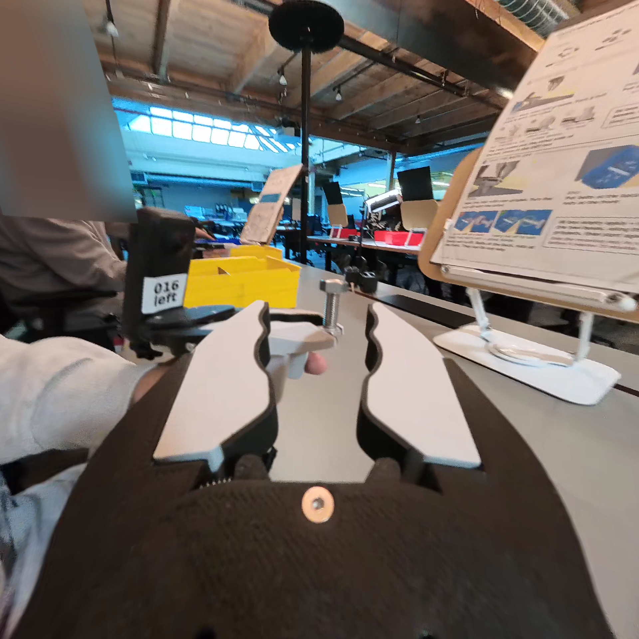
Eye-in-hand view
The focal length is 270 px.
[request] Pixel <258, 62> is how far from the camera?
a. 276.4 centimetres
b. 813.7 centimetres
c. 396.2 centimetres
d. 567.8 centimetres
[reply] c
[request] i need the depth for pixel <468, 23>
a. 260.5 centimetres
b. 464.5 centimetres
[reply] a
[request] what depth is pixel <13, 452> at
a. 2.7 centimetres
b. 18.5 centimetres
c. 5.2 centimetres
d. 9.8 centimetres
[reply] b
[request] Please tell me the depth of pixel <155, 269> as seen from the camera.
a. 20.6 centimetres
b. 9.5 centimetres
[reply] a
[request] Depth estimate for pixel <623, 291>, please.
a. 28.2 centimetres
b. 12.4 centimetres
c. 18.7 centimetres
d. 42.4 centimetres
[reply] a
